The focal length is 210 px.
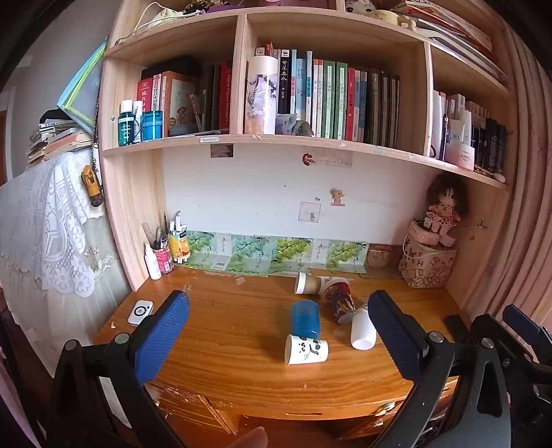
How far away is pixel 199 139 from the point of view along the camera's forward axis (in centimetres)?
38.1

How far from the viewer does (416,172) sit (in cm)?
63.2

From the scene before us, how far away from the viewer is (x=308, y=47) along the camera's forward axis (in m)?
0.42

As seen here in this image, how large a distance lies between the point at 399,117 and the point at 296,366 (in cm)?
66.0

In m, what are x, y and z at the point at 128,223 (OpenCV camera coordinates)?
(-0.456, -0.005, 0.548)

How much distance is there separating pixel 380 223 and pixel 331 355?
49.9 cm

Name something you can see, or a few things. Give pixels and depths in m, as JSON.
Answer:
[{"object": "glossy desk", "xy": [241, 346], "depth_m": 0.449}, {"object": "white wall", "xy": [261, 196], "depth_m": 0.726}]

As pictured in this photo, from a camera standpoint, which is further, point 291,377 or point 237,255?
point 237,255

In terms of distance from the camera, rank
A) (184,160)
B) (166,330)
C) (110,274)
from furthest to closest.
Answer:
1. (184,160)
2. (110,274)
3. (166,330)

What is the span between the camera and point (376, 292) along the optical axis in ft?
0.32

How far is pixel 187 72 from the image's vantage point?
484mm

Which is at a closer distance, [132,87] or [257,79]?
[257,79]

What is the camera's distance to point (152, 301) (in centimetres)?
55.4

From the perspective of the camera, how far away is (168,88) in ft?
1.52

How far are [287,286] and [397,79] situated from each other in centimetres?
70.4

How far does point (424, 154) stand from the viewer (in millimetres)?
346

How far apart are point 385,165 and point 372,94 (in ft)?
0.92

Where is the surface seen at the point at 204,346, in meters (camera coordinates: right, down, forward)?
(-0.175, 0.296, 0.435)
